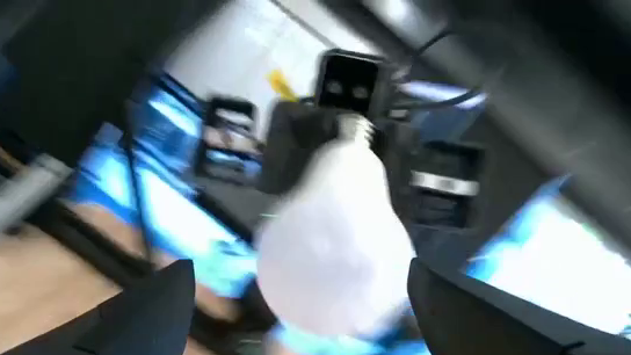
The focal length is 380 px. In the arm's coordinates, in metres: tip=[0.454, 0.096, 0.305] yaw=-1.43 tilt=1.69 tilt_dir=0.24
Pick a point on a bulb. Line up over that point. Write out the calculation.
Bulb: pixel (356, 241)
Spot straight below the gripper: below the image
Gap right in the image ≈ 0.011 m
Gap up in the image ≈ 0.015 m
Image right, in the arm's axes = (cos(yaw), sin(yaw)) = (cos(-1.43), sin(-1.43)) = (0.140, -0.990)
Image up, in the arm's axes = (-sin(yaw), cos(yaw)) = (0.990, 0.140)
Move = gap right × image right + gap up × image up = 0.011 × (0.140, -0.990) + 0.015 × (0.990, 0.140) = (0.016, -0.009) m
Goal = tip + move = (0.454, 0.096) + (0.016, -0.009) = (0.470, 0.087) m
Length of the move = √(0.016² + (-0.009)²) = 0.018 m
Lined up already (within 0.02 m)? 0.018 < 0.02, so yes
